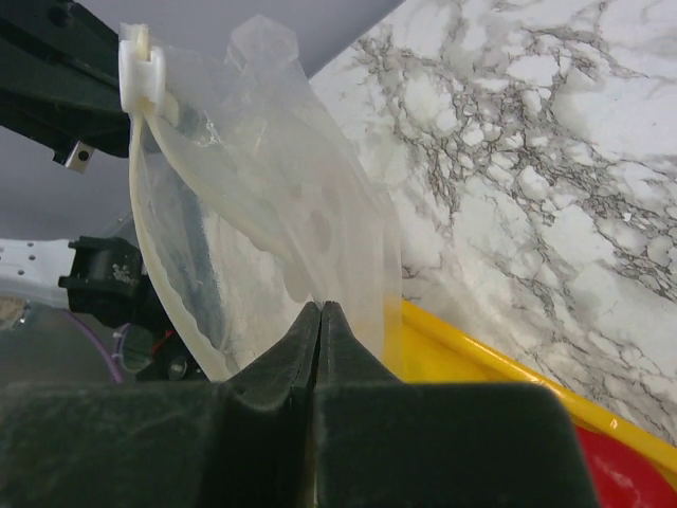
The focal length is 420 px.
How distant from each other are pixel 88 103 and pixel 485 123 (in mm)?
382

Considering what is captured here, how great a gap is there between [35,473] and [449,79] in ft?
1.78

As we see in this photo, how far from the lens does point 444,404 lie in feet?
0.11

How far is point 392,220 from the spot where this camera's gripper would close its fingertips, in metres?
0.31

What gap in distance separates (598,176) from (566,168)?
2.7 cm

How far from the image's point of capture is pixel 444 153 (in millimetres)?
455

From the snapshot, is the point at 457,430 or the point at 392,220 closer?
the point at 457,430

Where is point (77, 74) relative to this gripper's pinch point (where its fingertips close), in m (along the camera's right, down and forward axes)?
(-0.113, -0.102, 0.036)

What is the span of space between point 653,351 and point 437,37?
44.4 centimetres

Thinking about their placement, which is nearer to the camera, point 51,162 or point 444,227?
point 444,227

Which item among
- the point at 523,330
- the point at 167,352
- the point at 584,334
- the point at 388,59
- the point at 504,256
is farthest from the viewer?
the point at 388,59

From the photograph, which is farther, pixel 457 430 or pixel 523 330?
pixel 523 330

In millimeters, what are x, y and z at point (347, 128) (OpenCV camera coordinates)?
(8, -170, 551)

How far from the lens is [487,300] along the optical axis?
365 mm

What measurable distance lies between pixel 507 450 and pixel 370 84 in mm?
594

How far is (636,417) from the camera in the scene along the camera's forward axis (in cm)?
28.1

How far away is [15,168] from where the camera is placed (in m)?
0.63

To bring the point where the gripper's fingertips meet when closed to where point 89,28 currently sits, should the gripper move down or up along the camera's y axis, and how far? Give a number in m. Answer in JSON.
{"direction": "up", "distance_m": 0.124}

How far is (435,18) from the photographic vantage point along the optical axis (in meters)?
0.56

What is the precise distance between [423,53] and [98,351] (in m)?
0.62

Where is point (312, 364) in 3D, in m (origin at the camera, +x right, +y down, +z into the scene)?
(-0.006, 0.024, 0.091)

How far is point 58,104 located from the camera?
0.614 ft

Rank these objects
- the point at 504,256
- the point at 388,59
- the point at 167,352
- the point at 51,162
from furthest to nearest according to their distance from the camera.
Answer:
the point at 51,162 > the point at 388,59 > the point at 167,352 > the point at 504,256

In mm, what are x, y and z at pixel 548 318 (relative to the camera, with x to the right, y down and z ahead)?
(168, 50, 334)

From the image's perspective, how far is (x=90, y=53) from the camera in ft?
0.61

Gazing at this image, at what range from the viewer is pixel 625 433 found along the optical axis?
0.761 feet

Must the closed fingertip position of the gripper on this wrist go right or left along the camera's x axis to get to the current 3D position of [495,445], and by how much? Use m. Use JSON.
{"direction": "right", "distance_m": 0.017}
